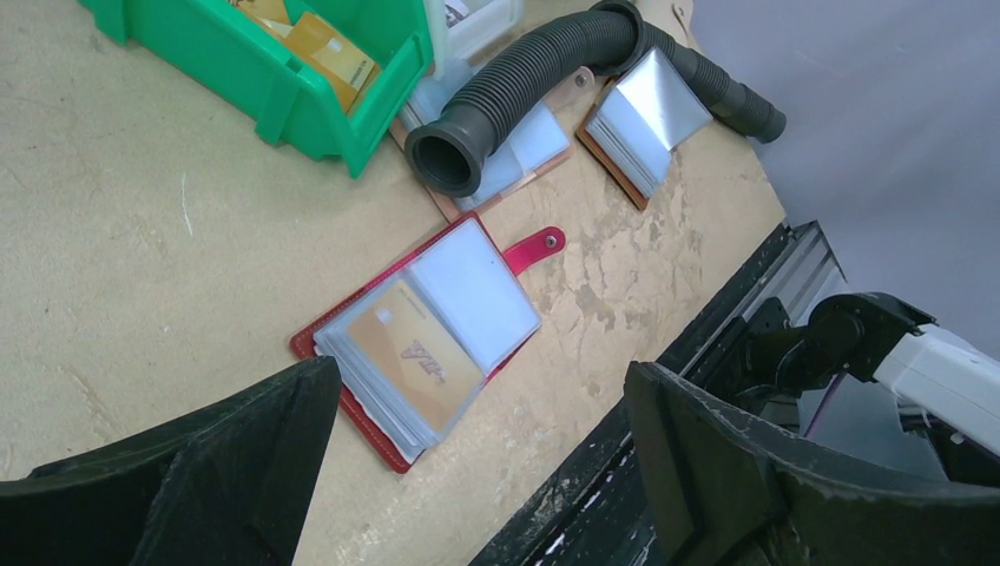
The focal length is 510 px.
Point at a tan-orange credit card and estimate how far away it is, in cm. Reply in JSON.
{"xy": [397, 330], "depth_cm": 31.3}
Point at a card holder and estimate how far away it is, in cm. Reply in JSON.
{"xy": [546, 242], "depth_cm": 38.8}
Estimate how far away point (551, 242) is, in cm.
38.8
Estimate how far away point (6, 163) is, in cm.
24.2
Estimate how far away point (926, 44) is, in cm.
54.7
